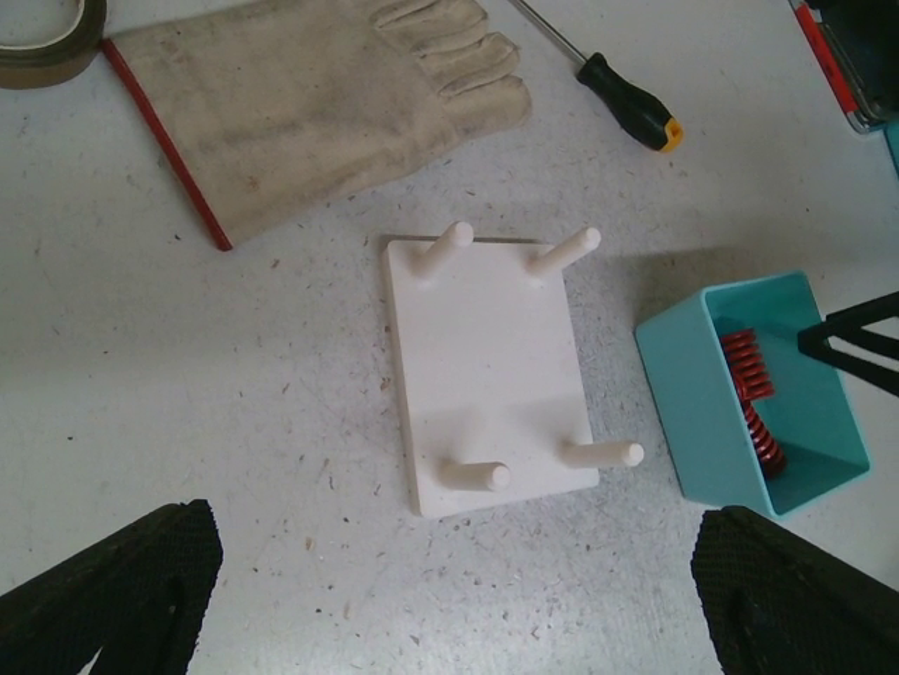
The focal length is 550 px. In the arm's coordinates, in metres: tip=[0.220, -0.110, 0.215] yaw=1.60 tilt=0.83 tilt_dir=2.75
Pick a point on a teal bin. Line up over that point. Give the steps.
Teal bin: pixel (809, 418)
Where the gripper would land: (300, 517)
Gap right in the picture ≈ 0.342 m
Gap up in the picture ≈ 0.064 m
Picture right, in the arm's axes = (cos(yaw), sin(yaw)) = (cos(1.60), sin(1.60)) = (-0.029, 1.000)
Picture up, in the arm's axes = (-sin(yaw), cos(yaw)) = (-1.000, -0.029)
Move = gap right × picture right + gap up × picture up = 0.342 × (-0.029, 1.000) + 0.064 × (-1.000, -0.029) = (-0.074, 0.340) m
Target = tip + move = (0.220, -0.110) + (-0.074, 0.340) = (0.146, 0.230) m
Length of the move = √((-0.074)² + 0.340²) = 0.348 m
Lined up to begin with (within 0.02 m)? 0.348 ≥ 0.02, so no
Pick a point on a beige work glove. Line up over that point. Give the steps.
Beige work glove: pixel (291, 104)
Where the gripper would land: (300, 517)
Gap right in the picture ≈ -0.026 m
Gap up in the picture ≈ 0.226 m
Picture right, in the arm's axes = (cos(yaw), sin(yaw)) = (cos(1.60), sin(1.60)) = (-0.029, 1.000)
Picture up, in the arm's axes = (-sin(yaw), cos(yaw)) = (-1.000, -0.029)
Move = gap right × picture right + gap up × picture up = -0.026 × (-0.029, 1.000) + 0.226 × (-1.000, -0.029) = (-0.225, -0.033) m
Target = tip + move = (0.220, -0.110) + (-0.225, -0.033) = (-0.005, -0.143) m
Length of the move = √((-0.225)² + (-0.033)²) = 0.227 m
Lined up to begin with (within 0.02 m)? 0.227 ≥ 0.02, so no
